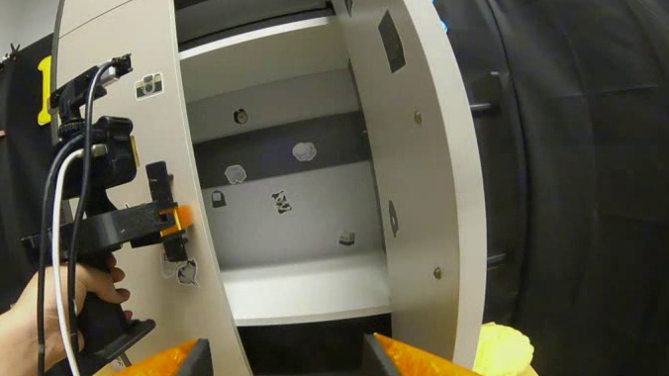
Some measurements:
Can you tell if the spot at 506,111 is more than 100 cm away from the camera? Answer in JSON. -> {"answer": false}
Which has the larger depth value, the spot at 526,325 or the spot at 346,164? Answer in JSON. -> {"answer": "spot at 526,325"}
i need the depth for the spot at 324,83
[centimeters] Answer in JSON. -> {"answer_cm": 46.1}
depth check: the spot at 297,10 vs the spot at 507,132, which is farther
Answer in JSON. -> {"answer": "spot at 507,132"}
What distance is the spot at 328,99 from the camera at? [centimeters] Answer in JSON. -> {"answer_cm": 46.4}
